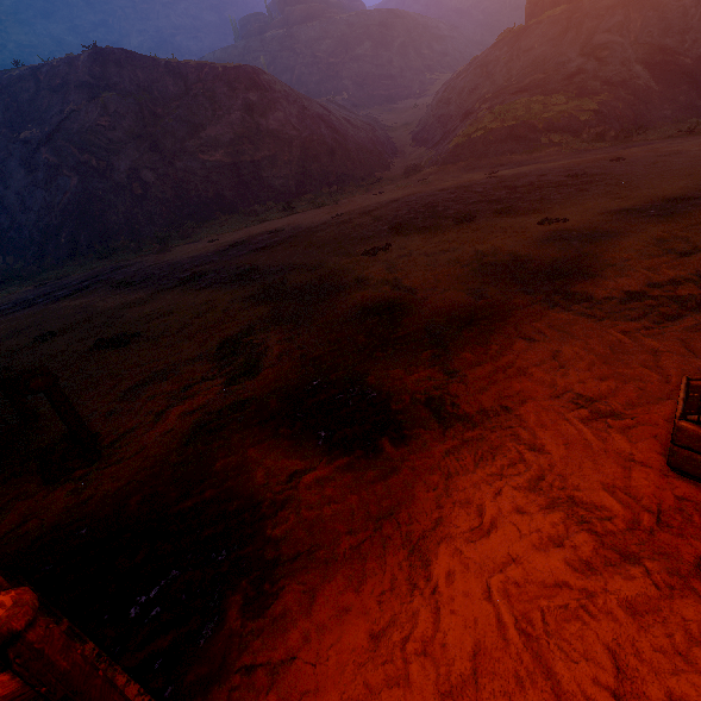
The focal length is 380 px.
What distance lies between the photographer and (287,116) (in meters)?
26.5

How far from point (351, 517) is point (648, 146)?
1820 cm

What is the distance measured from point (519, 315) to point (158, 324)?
20.3 feet

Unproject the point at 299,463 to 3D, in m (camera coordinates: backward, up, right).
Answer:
(-2.92, -0.86, -0.39)

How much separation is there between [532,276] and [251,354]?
155 inches

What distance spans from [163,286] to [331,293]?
242 inches

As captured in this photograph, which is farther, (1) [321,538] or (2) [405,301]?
(2) [405,301]

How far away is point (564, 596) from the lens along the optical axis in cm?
172

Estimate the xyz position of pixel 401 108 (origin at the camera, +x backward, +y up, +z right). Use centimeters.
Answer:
(-4615, 2954, 632)

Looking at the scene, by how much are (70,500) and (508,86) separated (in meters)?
31.4

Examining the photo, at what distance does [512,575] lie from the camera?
1835 mm

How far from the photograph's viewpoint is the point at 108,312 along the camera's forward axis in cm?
899

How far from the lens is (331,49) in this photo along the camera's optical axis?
51710 mm

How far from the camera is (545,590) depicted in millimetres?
1771

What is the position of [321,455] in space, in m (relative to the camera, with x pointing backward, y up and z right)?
(-2.96, -0.81, -0.22)

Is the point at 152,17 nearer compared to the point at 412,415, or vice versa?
the point at 412,415

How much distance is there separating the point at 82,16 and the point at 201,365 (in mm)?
97978

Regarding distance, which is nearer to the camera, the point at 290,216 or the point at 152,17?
the point at 290,216

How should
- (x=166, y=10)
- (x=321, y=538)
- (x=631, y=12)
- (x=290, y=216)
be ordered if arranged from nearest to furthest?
(x=321, y=538)
(x=290, y=216)
(x=631, y=12)
(x=166, y=10)

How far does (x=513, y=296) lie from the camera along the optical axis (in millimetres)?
4765

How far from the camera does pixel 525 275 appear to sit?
527 centimetres

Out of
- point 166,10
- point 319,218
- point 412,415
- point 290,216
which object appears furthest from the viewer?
point 166,10

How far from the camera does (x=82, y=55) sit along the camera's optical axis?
28.7 meters
